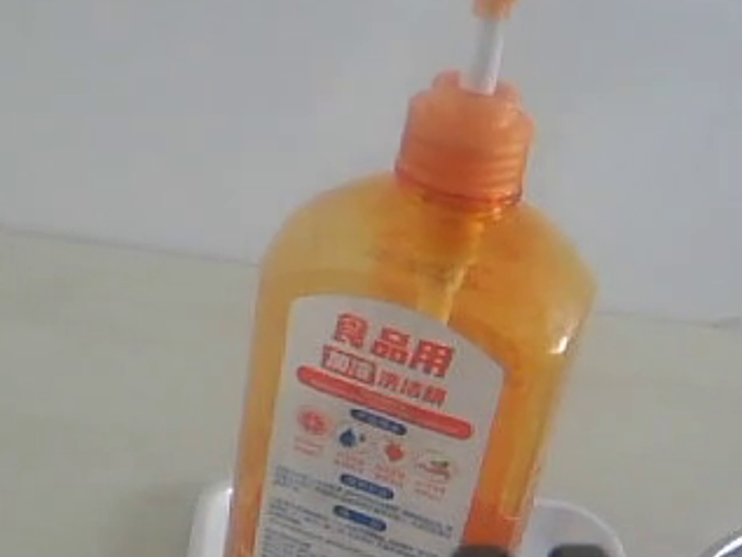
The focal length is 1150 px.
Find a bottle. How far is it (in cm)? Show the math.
Pixel: (424, 303)
Endpoints: (258, 295), (561, 383)
Apparent span = sqrt((561 - 258)^2 + (383 - 295)^2) = 316 px
Real span: about 8.8 cm
Depth = focal length * real span / apparent span = 1150 * 8.8 / 316 = 32.0 cm
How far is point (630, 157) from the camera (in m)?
0.711
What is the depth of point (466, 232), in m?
0.311
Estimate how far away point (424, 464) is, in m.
0.325
